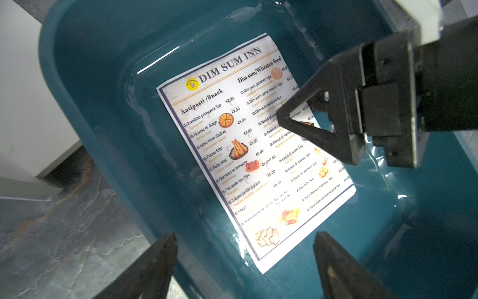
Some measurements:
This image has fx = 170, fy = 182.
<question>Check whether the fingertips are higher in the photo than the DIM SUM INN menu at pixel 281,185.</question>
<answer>No.</answer>
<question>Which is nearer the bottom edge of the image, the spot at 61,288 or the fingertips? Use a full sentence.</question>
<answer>The spot at 61,288 is closer to the bottom edge than the fingertips.</answer>
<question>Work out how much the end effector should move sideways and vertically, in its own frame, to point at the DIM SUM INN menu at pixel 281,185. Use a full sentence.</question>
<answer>It's 4.4 cm to the right and 3.0 cm down in the gripper's frame.</answer>
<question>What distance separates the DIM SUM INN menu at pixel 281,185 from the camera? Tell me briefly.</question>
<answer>Maybe 18.4 cm.</answer>
